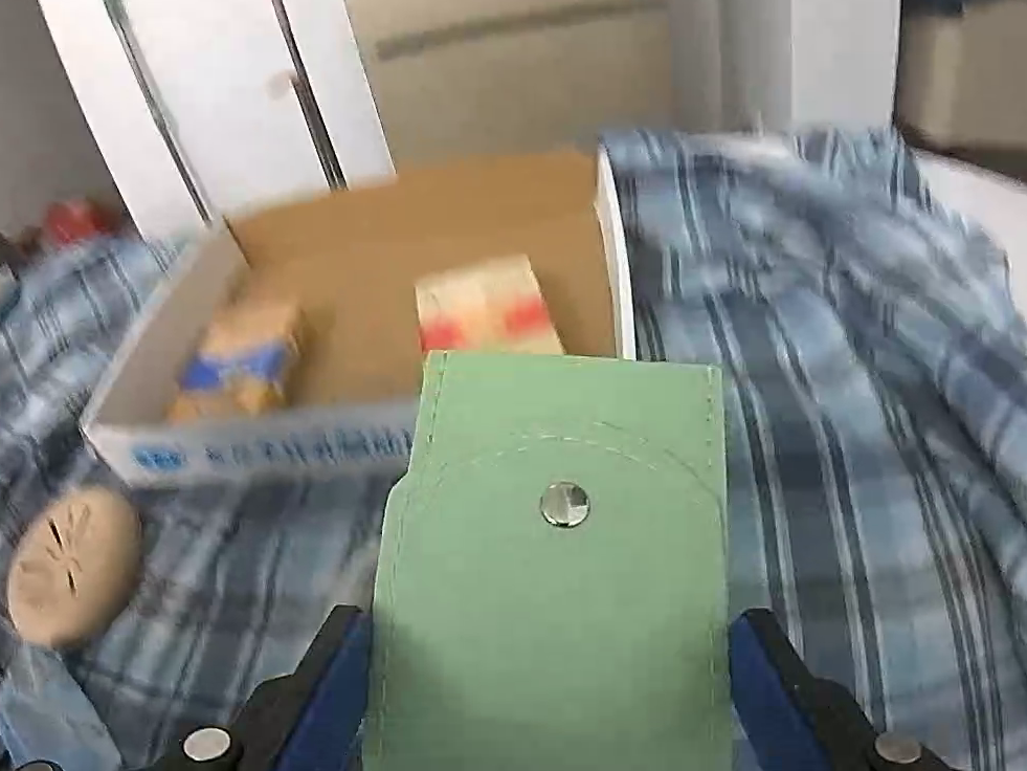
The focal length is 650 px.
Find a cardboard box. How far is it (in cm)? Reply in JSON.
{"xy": [347, 254], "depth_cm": 37.2}
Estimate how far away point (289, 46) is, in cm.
103.0
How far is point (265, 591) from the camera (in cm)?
22.5
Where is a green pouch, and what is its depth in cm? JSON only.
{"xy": [538, 660], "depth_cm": 12.0}
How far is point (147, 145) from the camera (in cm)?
138.7
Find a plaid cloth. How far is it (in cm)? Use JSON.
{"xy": [934, 513], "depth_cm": 20.3}
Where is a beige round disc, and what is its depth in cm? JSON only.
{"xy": [73, 575], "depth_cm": 22.5}
